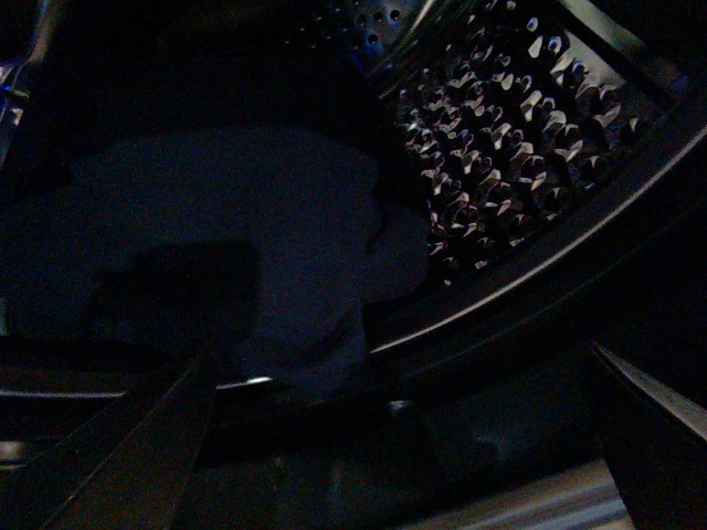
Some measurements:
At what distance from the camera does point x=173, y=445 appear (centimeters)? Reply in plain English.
Point x=173, y=445 sits 8.4 centimeters from the camera.

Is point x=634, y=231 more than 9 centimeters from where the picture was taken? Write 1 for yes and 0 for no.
1

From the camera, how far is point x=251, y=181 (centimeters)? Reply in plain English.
The distance between the lens and point x=251, y=181 is 20.7 centimeters.

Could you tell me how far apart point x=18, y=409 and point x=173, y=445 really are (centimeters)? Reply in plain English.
The distance of point x=18, y=409 from point x=173, y=445 is about 14.6 centimeters.

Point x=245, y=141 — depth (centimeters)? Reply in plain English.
Point x=245, y=141 has a depth from the camera of 20.9 centimeters.

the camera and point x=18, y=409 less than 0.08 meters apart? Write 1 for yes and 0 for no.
0

